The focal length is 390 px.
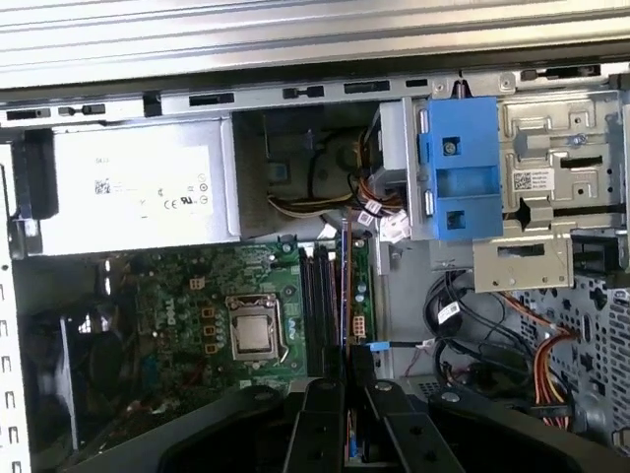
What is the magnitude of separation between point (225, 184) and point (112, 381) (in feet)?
0.619

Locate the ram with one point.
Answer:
[346,286]

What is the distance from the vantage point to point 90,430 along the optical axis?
269mm

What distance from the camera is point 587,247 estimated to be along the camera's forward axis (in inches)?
10.23

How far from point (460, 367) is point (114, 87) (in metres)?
0.376

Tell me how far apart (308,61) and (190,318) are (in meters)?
0.278

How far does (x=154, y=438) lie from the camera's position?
87 mm

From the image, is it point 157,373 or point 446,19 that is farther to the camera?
point 157,373

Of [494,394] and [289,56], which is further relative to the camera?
[494,394]

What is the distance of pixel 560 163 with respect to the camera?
9.21 inches

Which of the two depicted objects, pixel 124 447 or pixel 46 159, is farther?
pixel 46 159

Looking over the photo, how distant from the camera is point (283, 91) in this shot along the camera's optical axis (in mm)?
229

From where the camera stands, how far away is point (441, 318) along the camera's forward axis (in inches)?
14.40

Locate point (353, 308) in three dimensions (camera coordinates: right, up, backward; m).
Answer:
(0.038, -0.067, -0.385)

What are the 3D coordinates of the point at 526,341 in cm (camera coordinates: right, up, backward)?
(20.8, -9.9, -38.1)

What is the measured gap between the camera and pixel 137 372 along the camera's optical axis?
1.120 feet

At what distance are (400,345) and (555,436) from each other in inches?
11.77

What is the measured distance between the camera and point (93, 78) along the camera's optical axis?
0.738ft
